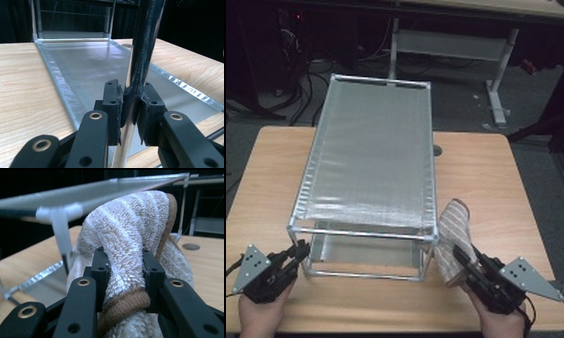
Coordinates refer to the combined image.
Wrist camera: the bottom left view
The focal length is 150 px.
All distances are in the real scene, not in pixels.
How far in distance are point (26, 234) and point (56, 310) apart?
1317 mm

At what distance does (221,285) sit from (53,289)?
0.356m

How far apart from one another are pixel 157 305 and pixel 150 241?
0.175 feet

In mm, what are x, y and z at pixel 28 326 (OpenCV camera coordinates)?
(-28, 24, 50)

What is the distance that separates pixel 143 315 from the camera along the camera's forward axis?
0.074 meters

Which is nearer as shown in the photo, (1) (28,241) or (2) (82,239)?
(2) (82,239)

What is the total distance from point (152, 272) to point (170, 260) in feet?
0.262

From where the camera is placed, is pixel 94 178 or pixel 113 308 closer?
pixel 113 308

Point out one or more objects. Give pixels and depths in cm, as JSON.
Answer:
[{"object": "towel", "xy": [129, 222], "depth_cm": 10.1}]

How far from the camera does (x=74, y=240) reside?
0.614 m

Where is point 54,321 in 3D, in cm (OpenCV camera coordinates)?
(-2.5, 2.9, 6.4)

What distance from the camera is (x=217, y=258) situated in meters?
0.394

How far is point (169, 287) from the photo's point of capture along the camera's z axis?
0.223 feet

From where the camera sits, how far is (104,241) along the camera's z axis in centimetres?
9.9

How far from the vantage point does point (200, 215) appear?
5.114 feet

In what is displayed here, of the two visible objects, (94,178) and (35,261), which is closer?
(35,261)

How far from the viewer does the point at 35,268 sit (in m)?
0.440

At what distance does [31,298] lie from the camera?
12.87 inches
